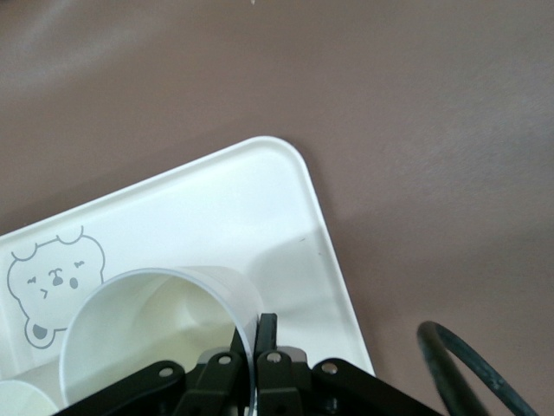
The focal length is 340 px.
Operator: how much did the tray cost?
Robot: i can't tell what the tray cost from a photo.
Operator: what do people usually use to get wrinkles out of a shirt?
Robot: an iron
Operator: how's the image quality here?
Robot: it's a bit soft and grainy, but the main things are still easy to make out.
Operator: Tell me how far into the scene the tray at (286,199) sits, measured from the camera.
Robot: 9.8 in
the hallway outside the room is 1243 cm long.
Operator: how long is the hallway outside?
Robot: 1243 cm
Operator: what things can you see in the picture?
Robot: white tray, white cups, black gripper, dark cable, brown surface
